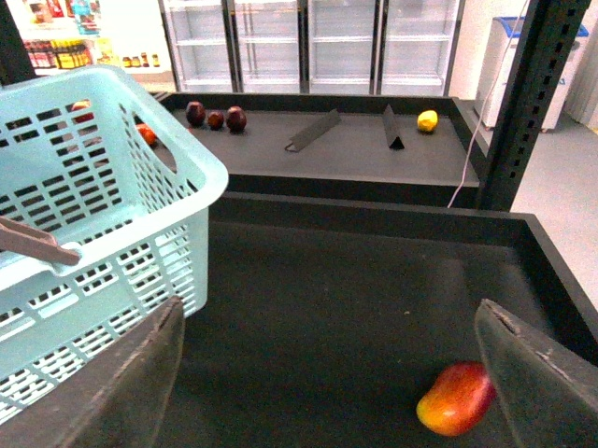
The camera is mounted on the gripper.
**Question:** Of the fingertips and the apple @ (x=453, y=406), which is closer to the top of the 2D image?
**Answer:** the fingertips

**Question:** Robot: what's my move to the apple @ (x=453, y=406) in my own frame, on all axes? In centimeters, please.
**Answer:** right 17.1 cm, down 32.4 cm, forward 19.2 cm

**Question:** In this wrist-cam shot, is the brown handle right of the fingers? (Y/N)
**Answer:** N

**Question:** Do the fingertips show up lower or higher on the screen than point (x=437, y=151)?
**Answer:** lower

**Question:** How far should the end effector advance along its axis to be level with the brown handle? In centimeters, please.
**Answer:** 8.6 cm

